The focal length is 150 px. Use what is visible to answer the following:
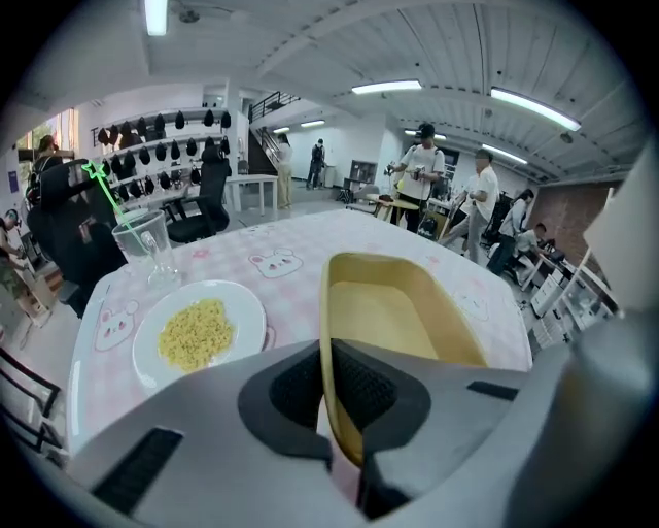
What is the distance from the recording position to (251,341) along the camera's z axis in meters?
0.140

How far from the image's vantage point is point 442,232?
9.068ft

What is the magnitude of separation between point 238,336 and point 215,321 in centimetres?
3.7

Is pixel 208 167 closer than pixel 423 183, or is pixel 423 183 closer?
pixel 208 167

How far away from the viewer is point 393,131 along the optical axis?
369.6cm

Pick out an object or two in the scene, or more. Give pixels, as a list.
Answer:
- container (396, 310)
- glass (145, 246)

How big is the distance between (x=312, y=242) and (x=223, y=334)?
0.810 feet

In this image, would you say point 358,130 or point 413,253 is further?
point 358,130

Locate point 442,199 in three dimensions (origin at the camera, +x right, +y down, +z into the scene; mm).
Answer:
(2718, -1572, 3120)

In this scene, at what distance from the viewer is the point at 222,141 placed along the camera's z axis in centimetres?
173.9

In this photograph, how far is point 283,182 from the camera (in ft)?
9.940

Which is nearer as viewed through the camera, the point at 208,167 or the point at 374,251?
the point at 374,251

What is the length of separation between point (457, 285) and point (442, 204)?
3.202 m

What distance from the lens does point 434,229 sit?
2757 millimetres

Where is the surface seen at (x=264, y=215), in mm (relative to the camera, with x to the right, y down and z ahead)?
(-1323, -1007, 2943)

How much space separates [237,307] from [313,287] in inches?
4.18

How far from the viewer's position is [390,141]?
12.637ft

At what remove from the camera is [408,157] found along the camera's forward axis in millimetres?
1501
